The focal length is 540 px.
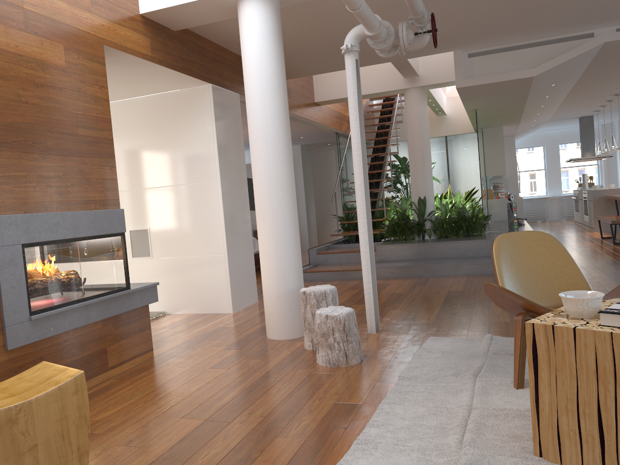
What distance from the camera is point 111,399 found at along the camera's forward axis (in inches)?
121

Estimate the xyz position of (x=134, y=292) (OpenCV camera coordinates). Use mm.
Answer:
(-1289, 437, 3935)

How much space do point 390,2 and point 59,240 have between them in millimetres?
3327

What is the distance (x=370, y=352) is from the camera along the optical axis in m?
3.57

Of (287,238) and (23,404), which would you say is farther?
(287,238)

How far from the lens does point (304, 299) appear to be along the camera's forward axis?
378 centimetres

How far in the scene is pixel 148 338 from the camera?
408 centimetres

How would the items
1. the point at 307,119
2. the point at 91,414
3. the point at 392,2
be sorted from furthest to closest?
1. the point at 307,119
2. the point at 392,2
3. the point at 91,414

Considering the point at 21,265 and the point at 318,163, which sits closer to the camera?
the point at 21,265

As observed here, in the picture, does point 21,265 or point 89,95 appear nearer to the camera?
point 21,265

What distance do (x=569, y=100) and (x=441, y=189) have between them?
3.16 m

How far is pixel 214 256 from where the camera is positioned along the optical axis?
17.7ft

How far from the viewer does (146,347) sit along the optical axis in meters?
4.06

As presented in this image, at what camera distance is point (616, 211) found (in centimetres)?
1048

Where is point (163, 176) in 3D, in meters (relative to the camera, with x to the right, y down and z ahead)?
(-1.50, -0.58, 5.52)

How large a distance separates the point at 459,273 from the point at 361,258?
9.46 feet

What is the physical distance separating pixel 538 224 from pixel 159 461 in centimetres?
1365

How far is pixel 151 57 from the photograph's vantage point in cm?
434

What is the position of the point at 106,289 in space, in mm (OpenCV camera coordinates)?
(-1398, 394, 3696)

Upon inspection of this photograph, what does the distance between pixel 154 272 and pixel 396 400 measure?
364cm

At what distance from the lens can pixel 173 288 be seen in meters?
5.58

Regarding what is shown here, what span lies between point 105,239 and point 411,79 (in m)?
5.44

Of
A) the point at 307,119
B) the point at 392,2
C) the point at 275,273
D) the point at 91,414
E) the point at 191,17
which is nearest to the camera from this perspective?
the point at 91,414
